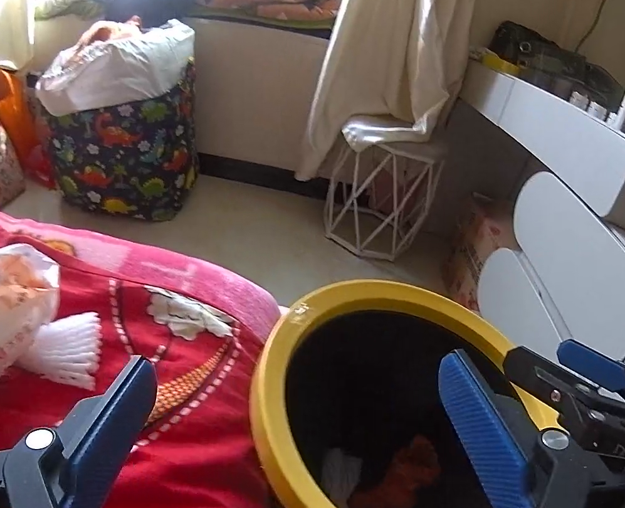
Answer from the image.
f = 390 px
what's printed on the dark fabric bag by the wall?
colorful dinosaurs and small flowers
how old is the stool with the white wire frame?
can't tell from the photo
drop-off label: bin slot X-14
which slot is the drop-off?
X-14
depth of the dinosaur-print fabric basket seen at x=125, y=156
approximately 1.014 m
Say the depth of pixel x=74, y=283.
approximately 0.269 m
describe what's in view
A two-jawed blue and black gripper is over a yellow-rimmed bin beside a red bedcover, with a patterned fabric bag, a wire-frame stool and white furniture behind.
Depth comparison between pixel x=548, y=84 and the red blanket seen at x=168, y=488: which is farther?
pixel x=548, y=84
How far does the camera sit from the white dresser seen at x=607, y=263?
approximately 0.471 m
